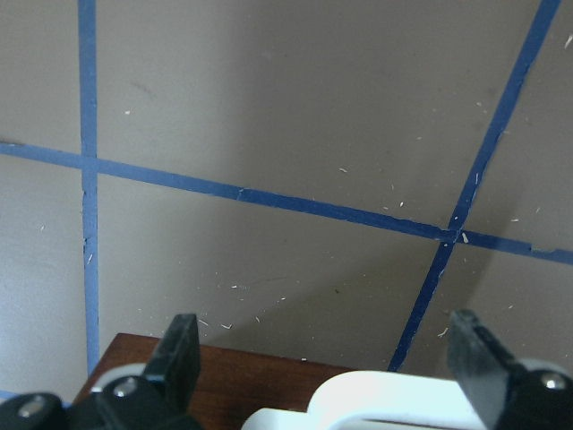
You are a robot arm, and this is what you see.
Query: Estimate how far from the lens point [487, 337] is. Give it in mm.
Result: 120mm
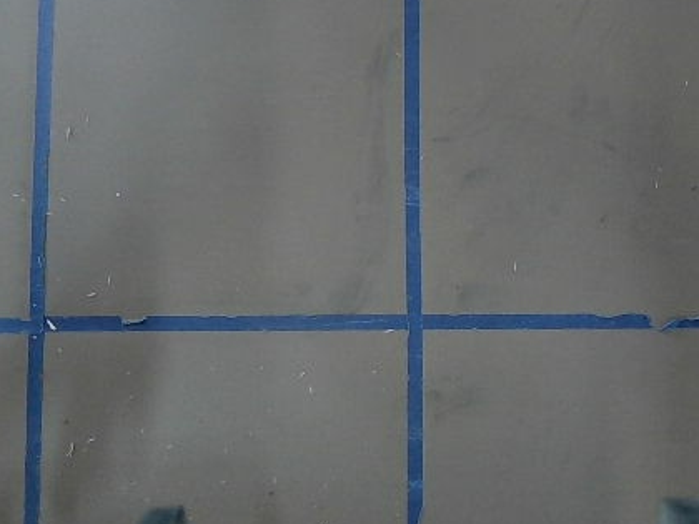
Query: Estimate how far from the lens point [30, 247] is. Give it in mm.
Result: 502mm
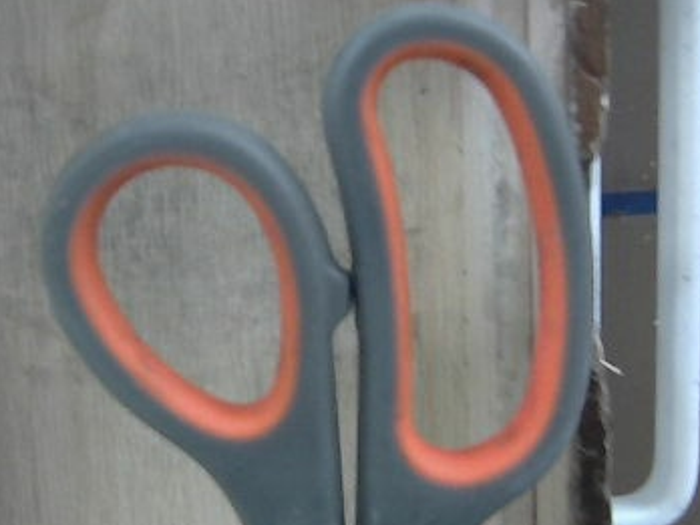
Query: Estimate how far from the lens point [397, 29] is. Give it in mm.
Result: 137mm
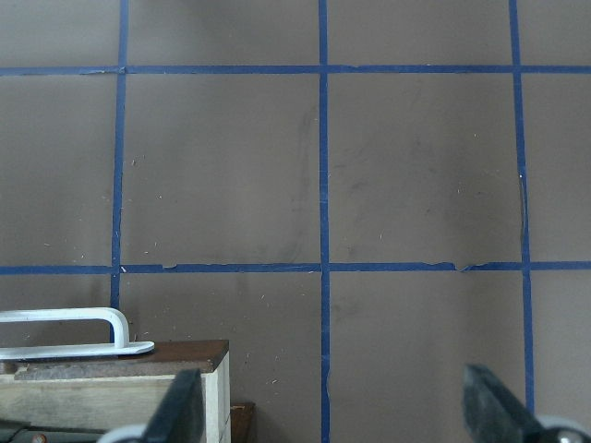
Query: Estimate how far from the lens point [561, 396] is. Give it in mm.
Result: 496mm
